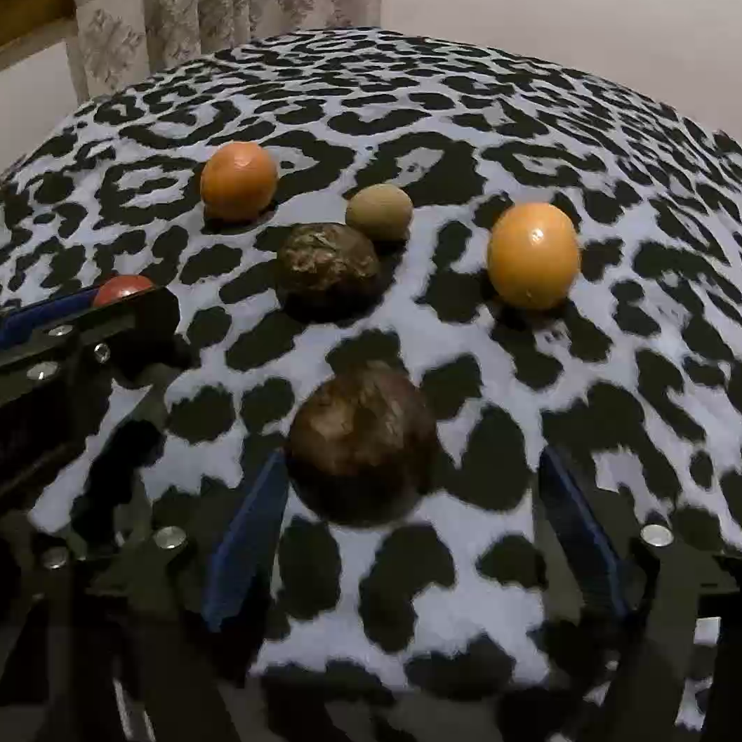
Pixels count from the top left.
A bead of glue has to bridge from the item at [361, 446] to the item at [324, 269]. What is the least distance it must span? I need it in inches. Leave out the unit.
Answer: 1.6
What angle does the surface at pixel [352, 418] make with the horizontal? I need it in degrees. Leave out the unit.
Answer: 13
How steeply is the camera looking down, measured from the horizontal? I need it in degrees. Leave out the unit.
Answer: 58
